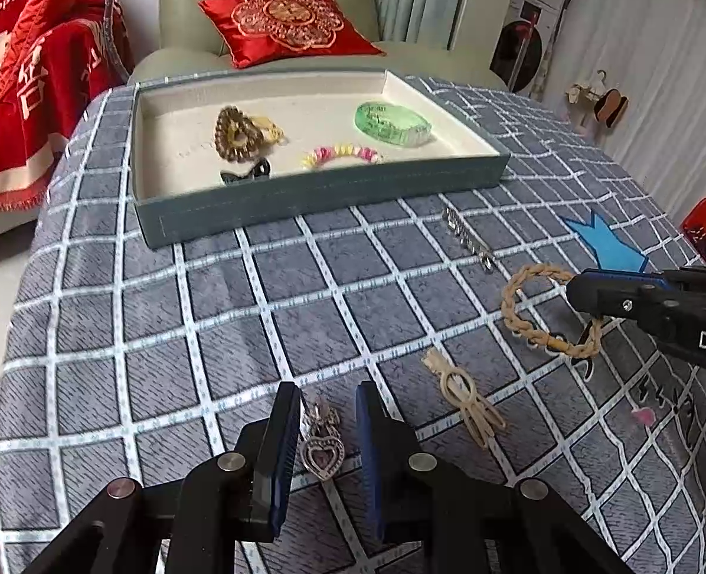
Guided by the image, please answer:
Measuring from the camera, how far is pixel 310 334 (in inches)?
6.94

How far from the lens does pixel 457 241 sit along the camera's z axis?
24.4cm

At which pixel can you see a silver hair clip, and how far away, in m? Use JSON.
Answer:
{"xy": [469, 237], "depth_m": 0.249}

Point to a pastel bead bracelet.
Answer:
(340, 150)

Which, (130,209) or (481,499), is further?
(130,209)

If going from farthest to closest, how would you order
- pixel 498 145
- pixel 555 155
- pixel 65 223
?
pixel 555 155, pixel 498 145, pixel 65 223

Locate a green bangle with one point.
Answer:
(392, 124)

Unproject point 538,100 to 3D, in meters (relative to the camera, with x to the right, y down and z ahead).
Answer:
(1.317, -1.312, 2.081)

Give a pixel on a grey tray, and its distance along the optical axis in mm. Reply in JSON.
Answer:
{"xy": [324, 196], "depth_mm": 228}

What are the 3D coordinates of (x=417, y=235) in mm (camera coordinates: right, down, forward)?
(43, -34, 239)

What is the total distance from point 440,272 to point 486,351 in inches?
2.27

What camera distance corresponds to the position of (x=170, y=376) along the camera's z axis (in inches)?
5.88

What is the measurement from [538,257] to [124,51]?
1.515 meters

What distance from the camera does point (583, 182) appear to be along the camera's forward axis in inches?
14.71

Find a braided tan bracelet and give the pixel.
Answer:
[549, 311]

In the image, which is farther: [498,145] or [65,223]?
[498,145]

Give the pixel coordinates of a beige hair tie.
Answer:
(466, 397)

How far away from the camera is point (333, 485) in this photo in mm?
132

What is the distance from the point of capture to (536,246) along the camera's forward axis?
0.860ft

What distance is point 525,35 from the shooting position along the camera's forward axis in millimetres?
1272

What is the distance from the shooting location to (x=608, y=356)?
0.203 metres

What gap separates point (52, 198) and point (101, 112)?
15.4 centimetres

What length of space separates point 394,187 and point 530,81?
7.447 feet
